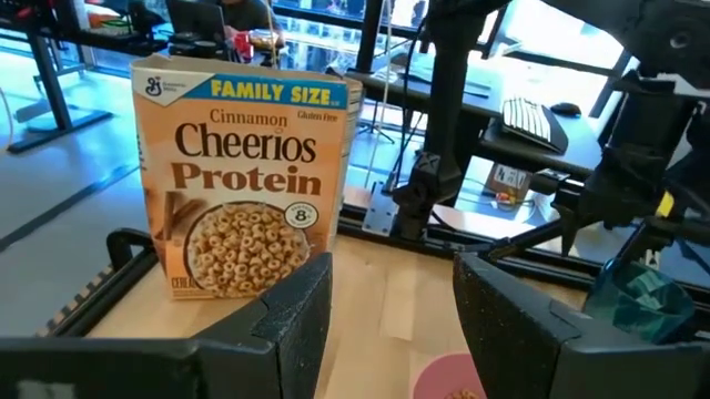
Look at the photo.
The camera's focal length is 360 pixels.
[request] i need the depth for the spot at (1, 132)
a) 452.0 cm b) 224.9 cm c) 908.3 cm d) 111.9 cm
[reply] b
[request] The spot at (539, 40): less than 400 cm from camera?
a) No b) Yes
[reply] b
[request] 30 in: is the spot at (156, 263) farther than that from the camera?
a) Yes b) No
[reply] b
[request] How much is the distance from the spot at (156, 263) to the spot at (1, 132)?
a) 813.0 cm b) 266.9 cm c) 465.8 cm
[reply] b
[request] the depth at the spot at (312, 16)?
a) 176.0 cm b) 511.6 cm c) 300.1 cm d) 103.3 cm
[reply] c
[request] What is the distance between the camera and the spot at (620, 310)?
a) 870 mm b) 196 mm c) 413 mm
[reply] c
